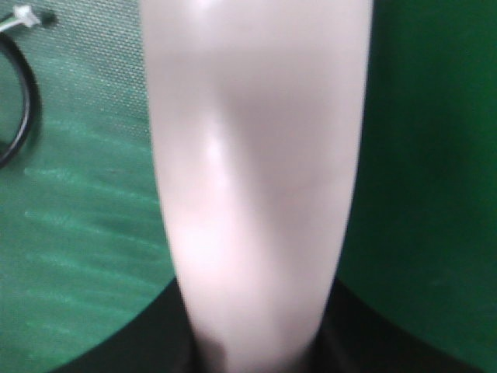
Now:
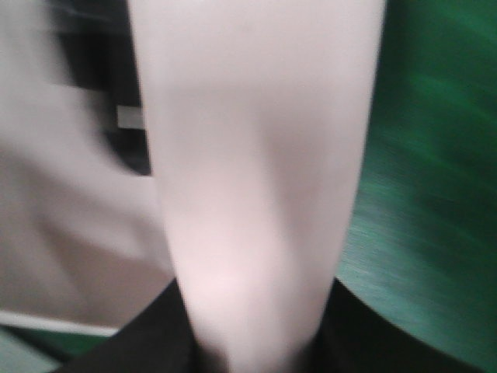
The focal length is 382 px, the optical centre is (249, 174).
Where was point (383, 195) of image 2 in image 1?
[75, 174]
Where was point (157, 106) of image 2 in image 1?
moved
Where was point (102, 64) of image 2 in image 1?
out of view
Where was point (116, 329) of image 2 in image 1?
out of view
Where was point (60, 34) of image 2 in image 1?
out of view
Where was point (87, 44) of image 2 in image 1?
out of view
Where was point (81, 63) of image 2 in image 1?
out of view
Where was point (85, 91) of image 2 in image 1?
out of view
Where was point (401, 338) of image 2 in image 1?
on the gripper
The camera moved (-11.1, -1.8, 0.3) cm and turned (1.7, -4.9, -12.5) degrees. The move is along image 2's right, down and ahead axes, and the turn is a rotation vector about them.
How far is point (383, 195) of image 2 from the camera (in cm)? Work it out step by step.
In image 1: (75, 174)
Lens distortion: small
Corrected for the turn = (75, 174) rotated by (-1.7, 4.9, 12.5) degrees = (116, 152)
Disparity in x = 116 − 383 = -267 px
Pixels from centre = 116 − 249 = -133 px
Depth = (focal length × move right − pixels from centre × move ahead) / disparity = (382 × (-11.1) − (-133) × 0.3) / (-267) = (-4240.2 − (-39.9)) / (-267) = -4200.3 / (-267) = 15.7 cm
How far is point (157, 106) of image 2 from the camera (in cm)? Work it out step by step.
In image 1: it moved, so can't triangulate
Depth ≈ 6.9 cm
